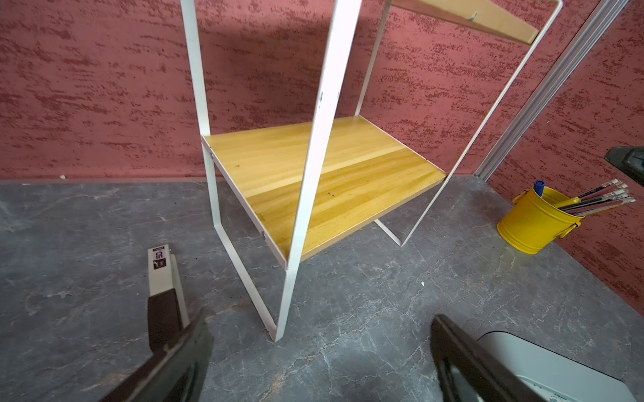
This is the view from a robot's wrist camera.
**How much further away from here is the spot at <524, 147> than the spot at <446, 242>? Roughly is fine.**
8 in

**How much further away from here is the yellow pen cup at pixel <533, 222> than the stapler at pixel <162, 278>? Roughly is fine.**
9 in

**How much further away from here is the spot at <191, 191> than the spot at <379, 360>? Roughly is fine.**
5 in

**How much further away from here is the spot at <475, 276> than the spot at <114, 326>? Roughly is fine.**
7 in

